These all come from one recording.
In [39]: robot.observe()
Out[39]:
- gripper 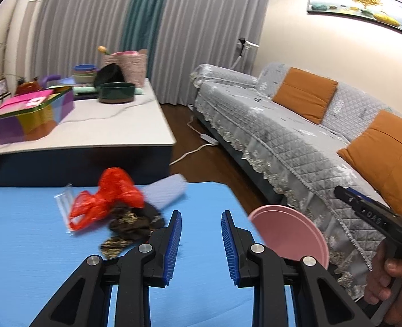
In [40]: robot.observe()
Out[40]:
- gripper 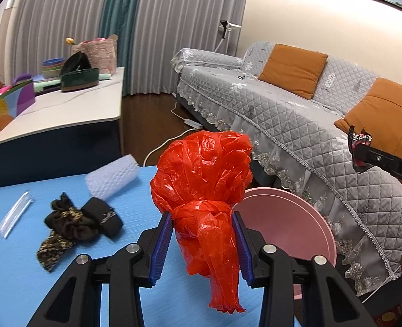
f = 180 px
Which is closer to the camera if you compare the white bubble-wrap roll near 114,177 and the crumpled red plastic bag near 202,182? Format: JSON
{"value": "crumpled red plastic bag"}
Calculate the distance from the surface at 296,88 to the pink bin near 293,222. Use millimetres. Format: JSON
{"value_mm": 1011}
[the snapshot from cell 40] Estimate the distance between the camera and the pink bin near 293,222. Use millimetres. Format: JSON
{"value_mm": 360}
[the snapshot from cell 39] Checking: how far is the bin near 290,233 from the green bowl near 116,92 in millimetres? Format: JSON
{"value_mm": 705}
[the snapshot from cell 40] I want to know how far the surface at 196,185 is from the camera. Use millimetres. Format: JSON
{"value_mm": 114}
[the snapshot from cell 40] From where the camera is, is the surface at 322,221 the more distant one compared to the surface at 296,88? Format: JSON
{"value": false}
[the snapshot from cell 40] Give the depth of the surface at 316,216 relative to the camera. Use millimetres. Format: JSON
{"value_mm": 316}
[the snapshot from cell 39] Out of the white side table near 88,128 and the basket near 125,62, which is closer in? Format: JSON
{"value": "white side table"}
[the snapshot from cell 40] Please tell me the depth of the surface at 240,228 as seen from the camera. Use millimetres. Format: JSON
{"value_mm": 92}
